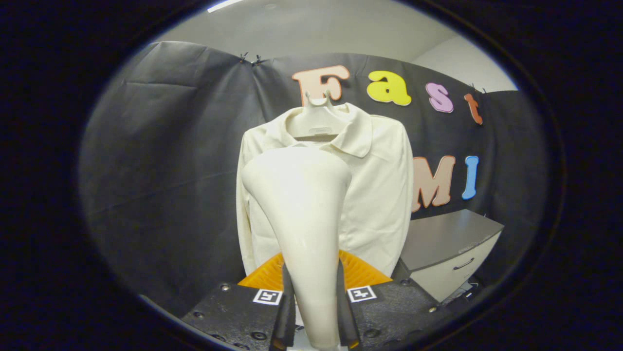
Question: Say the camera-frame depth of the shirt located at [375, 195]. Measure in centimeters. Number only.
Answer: 31.1

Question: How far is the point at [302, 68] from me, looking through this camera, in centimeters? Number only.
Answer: 62.9

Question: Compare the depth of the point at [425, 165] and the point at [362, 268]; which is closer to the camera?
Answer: point at [362, 268]

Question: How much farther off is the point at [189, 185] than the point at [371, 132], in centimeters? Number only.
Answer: 6.7

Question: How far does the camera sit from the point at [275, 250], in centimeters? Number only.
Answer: 34.5

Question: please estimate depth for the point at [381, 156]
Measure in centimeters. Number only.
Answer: 30.6

